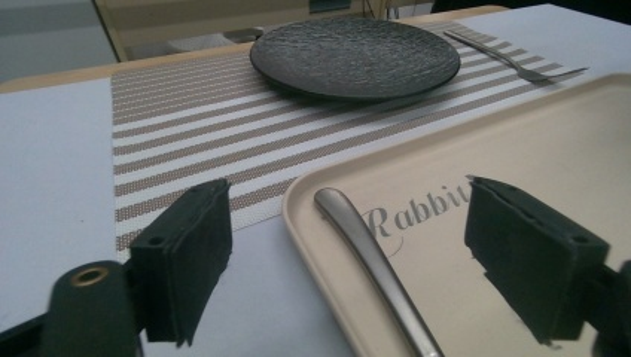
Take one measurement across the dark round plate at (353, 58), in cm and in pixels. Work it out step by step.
Actual size ≈ 20.0 cm
Opposite edges: (250, 58), (459, 58)
Size in pixels = 459 - 250 = 209 px
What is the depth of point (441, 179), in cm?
21.1
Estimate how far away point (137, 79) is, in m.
0.325
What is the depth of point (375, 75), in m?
0.314
